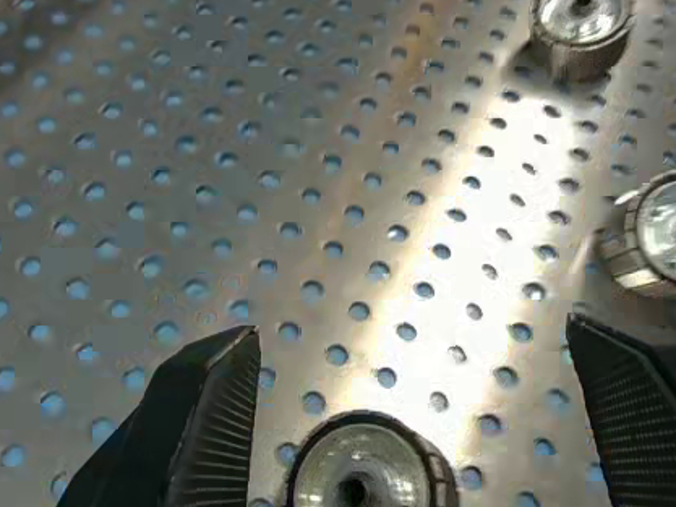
Guess how far pixel x=529, y=326 is from the lens.
A) 21 centimetres
B) 48 centimetres
C) 31 centimetres
A) 21 centimetres
What distance separates pixel x=576, y=177 from the camera?
A) 23 centimetres
B) 15 centimetres
A) 23 centimetres
Pixel x=646, y=114 and pixel x=668, y=187: which one is nearer to the camera?
A) pixel x=668, y=187
B) pixel x=646, y=114
A) pixel x=668, y=187
